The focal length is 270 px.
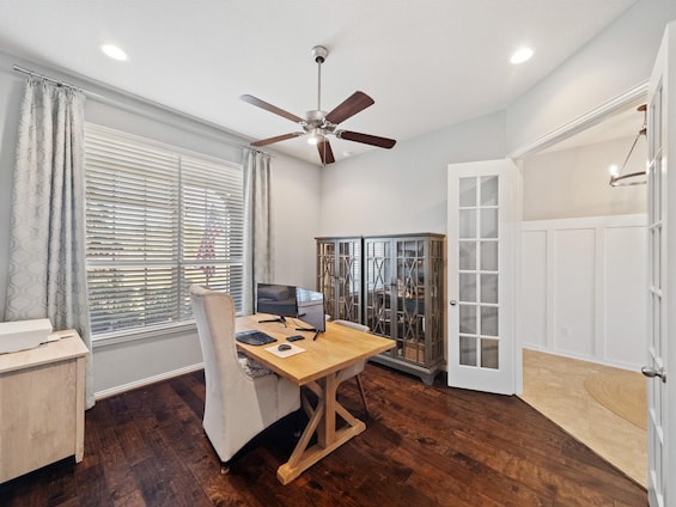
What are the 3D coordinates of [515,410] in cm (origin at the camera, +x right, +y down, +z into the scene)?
(155, 137, 232)

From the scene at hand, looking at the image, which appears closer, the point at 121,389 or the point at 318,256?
the point at 121,389

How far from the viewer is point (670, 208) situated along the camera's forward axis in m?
0.98

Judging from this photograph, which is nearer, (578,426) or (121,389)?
(578,426)

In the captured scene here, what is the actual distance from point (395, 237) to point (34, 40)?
3289mm

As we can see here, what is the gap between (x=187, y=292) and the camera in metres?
3.11

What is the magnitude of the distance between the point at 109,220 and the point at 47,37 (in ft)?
4.51

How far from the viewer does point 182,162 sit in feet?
10.1

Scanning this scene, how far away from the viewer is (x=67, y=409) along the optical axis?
1.76m

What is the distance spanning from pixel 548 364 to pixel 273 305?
3346 millimetres

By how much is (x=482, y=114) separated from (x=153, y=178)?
352 centimetres

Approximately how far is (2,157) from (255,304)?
2.44 metres

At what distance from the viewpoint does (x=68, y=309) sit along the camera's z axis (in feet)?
7.41

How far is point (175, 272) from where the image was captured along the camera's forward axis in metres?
3.04

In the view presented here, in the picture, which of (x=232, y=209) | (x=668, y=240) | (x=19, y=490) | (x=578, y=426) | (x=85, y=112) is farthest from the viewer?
(x=232, y=209)

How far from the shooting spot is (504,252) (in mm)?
2563

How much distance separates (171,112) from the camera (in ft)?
9.67

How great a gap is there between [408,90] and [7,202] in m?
3.35

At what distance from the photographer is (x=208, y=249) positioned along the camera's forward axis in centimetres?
327

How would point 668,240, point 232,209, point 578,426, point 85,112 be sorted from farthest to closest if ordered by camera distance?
1. point 232,209
2. point 85,112
3. point 578,426
4. point 668,240

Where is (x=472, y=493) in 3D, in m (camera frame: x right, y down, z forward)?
(0.77, 1.37, 1.53)

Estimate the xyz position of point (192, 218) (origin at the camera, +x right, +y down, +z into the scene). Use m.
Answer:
(-1.66, -0.40, 3.15)

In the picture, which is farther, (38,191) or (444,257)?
(444,257)
